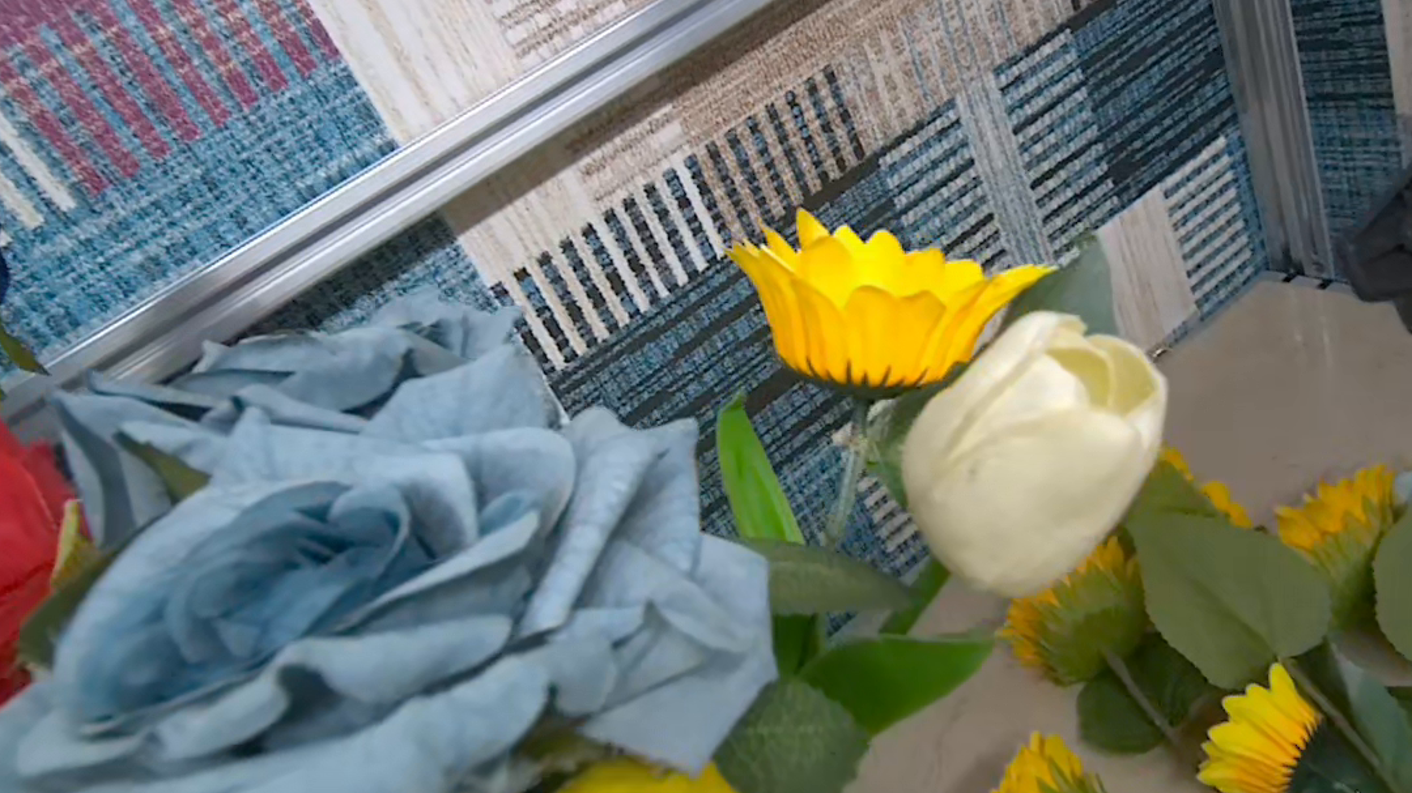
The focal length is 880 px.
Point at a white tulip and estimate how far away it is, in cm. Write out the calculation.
Pixel: (1028, 456)
Endpoints: (933, 553), (1138, 348)
Size in pixels = sqrt((1138 - 933)^2 + (553 - 348)^2) = 290 px
Actual size ≈ 4.5 cm
Depth = focal length * actual size / size in pixels = 880 * 4.5 / 290 = 13.7 cm
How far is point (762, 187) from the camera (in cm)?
54.6
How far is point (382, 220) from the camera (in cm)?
43.4
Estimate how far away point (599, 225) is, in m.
0.505
